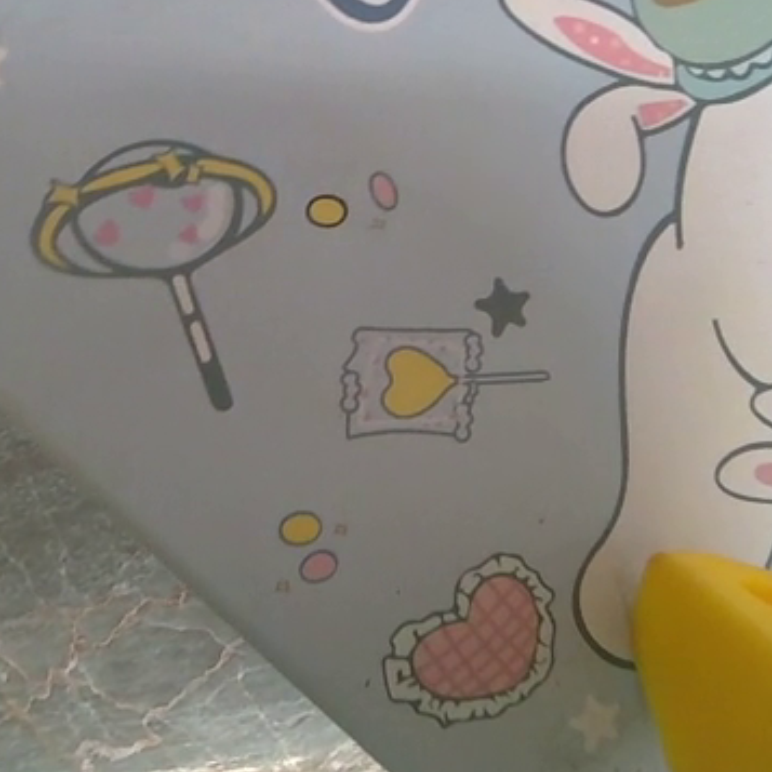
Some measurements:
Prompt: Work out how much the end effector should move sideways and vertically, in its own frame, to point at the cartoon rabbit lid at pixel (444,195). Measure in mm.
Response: Right 16 millimetres, up 43 millimetres

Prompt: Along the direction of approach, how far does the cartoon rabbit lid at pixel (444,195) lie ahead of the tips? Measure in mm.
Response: About 11 millimetres

